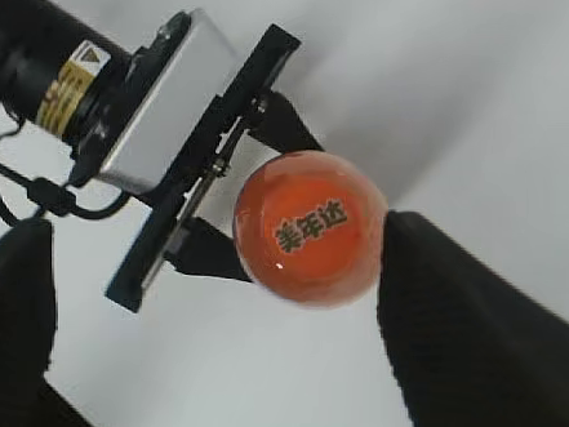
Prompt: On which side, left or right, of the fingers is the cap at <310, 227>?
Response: Right.

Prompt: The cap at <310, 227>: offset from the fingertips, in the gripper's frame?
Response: Right 27 mm, down 27 mm, forward 53 mm.

